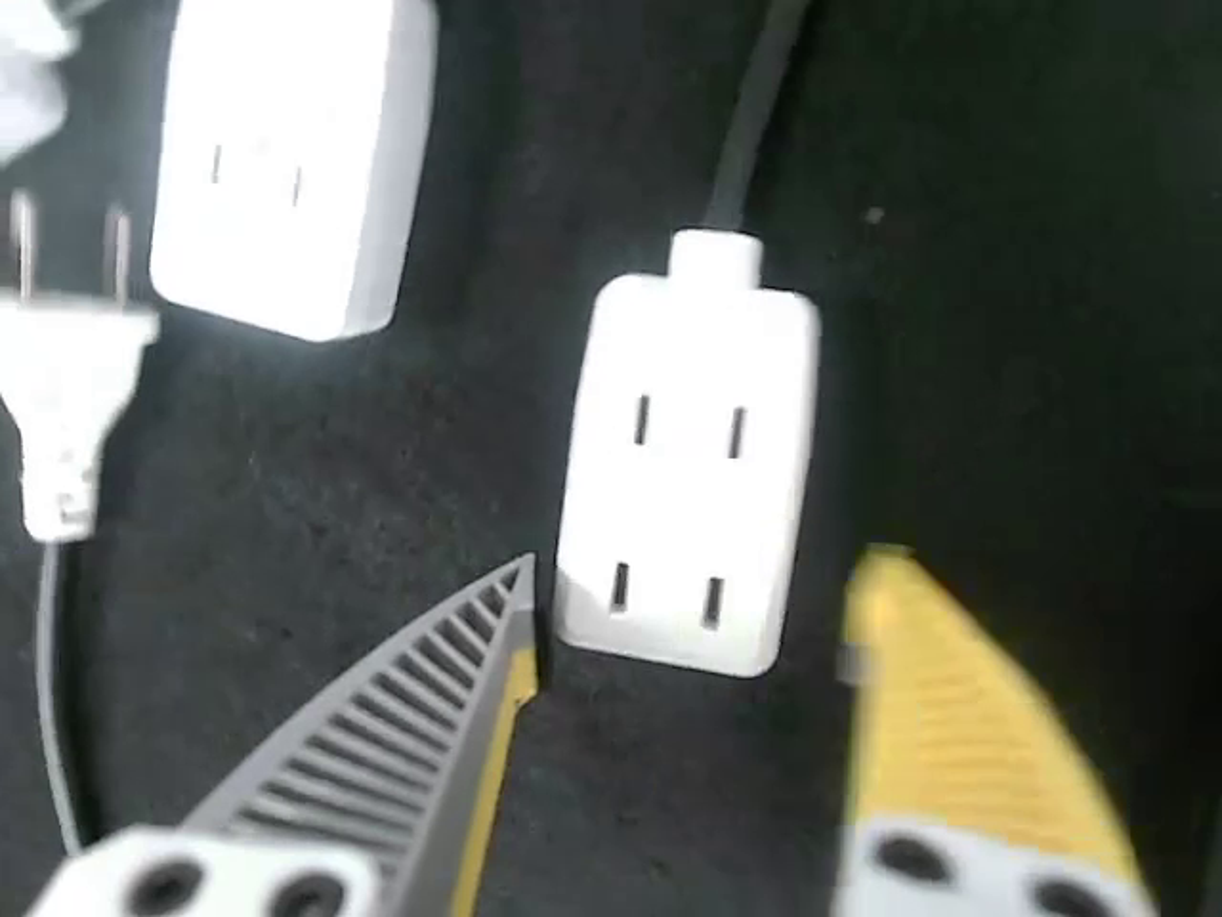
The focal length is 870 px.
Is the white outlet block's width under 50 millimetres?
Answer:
yep
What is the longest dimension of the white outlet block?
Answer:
approximately 58 millimetres
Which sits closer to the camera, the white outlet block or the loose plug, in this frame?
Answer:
the white outlet block
